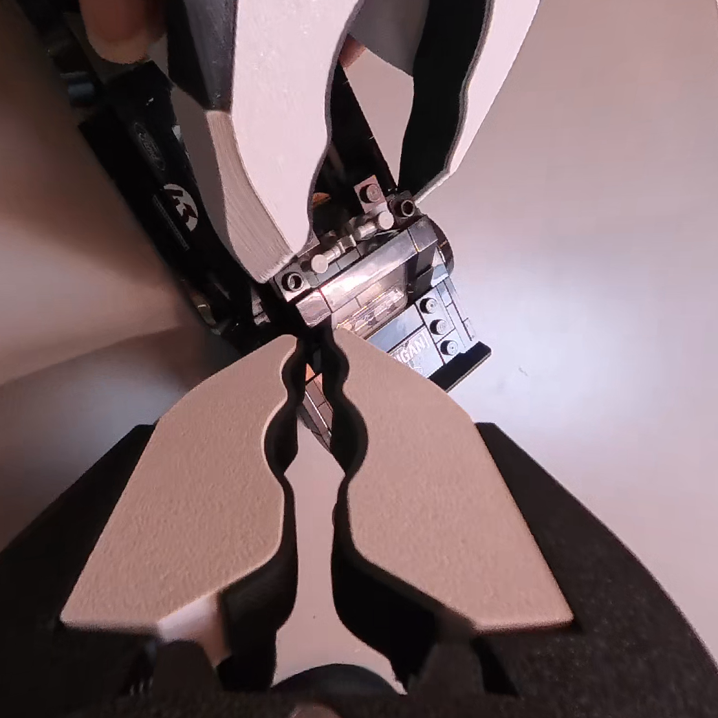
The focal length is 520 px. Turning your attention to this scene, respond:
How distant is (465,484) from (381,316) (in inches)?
3.11

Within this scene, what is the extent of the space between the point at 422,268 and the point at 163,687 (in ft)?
0.425

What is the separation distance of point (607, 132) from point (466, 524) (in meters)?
0.227

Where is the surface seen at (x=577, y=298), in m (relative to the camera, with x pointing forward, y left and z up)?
(0.242, -0.096, 0.026)

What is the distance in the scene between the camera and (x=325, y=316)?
14.0cm

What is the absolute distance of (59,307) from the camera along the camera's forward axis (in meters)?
0.139

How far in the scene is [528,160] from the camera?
0.221m

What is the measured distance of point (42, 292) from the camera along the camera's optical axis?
13.6cm

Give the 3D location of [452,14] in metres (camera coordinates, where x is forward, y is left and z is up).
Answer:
(0.117, -0.020, 0.074)

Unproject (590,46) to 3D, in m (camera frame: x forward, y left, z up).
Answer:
(0.234, -0.097, 0.132)

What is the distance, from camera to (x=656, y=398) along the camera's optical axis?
0.275 meters

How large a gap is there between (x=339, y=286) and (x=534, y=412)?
0.129m

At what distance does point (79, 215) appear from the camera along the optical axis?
5.51 inches

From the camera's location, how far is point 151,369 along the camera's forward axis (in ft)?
0.499

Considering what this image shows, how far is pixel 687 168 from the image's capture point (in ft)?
0.898

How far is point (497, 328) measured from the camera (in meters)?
0.219
